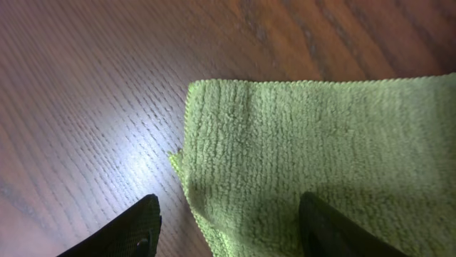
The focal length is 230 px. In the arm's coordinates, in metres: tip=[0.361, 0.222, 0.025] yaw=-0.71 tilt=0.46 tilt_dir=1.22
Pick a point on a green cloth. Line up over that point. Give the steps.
Green cloth: pixel (350, 141)
Spot straight below the gripper: (234, 194)
Gap right in the picture ≈ 0.057 m
Gap up in the picture ≈ 0.028 m
Picture right, in the arm's axes = (cos(yaw), sin(yaw)) = (cos(-0.71), sin(-0.71)) = (0.758, -0.652)
Picture up, in the arm's axes = (-sin(yaw), cos(yaw)) = (0.652, 0.758)
Move = gap right × picture right + gap up × picture up = 0.057 × (0.758, -0.652) + 0.028 × (0.652, 0.758) = (0.061, -0.016) m
New position = tip + move = (0.361, 0.222) + (0.061, -0.016) = (0.422, 0.206) m
Distance to move = √(0.061² + (-0.016)²) = 0.063 m
Lined up to begin with (within 0.02 m)? 0.063 ≥ 0.02, so no
